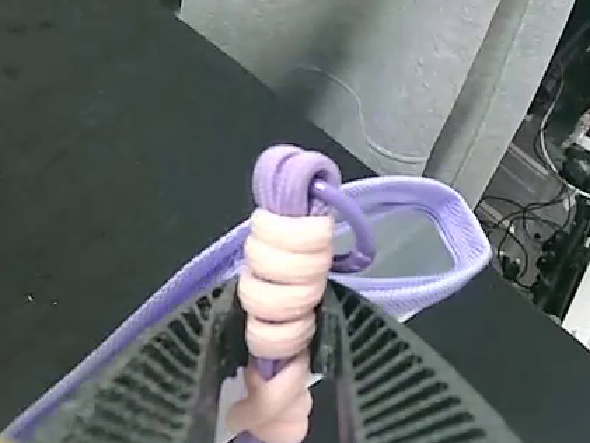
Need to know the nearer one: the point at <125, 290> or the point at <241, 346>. It's the point at <241, 346>.
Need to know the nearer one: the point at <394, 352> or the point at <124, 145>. It's the point at <394, 352>.
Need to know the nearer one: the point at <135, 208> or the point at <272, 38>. It's the point at <135, 208>.
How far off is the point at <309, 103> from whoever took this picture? It's roughly 0.641 metres from the lens.
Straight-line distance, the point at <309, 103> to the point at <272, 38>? Somewhere around 0.077 metres.
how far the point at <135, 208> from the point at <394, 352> approx 0.314 metres
